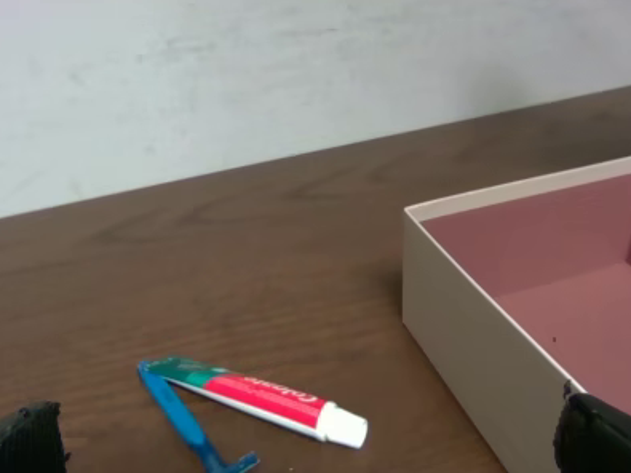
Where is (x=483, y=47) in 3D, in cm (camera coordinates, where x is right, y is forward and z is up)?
(20.8, 65.0, 23.5)

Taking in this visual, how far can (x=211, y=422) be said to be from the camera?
304mm

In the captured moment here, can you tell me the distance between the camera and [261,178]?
59.2 centimetres

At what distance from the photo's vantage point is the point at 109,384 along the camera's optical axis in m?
0.337

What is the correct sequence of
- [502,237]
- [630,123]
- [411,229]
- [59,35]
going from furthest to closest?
[630,123]
[59,35]
[502,237]
[411,229]

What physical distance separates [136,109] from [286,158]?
0.601 feet

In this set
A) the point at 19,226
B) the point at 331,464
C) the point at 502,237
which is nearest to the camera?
the point at 331,464

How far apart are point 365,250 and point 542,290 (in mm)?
144

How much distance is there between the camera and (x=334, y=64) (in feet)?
1.964

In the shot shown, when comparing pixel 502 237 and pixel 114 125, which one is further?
pixel 114 125

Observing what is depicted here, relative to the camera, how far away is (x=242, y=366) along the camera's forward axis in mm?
343

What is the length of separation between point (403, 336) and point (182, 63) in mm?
371

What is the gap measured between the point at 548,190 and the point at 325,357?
7.30 inches

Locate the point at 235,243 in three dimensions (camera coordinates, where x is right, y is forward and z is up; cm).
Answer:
(-7.4, 47.7, -0.7)

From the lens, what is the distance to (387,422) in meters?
0.296

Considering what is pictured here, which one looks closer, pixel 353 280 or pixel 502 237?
pixel 502 237

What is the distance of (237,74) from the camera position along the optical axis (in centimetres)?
56.7

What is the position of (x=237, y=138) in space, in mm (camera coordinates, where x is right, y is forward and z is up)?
(-92, 604, 114)

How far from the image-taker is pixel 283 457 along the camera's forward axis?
0.922 feet

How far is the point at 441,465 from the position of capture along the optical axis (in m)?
0.270

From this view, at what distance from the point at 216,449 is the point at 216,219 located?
272mm

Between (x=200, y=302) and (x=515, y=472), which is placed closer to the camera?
(x=515, y=472)

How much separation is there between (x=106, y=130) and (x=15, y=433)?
1.722 ft
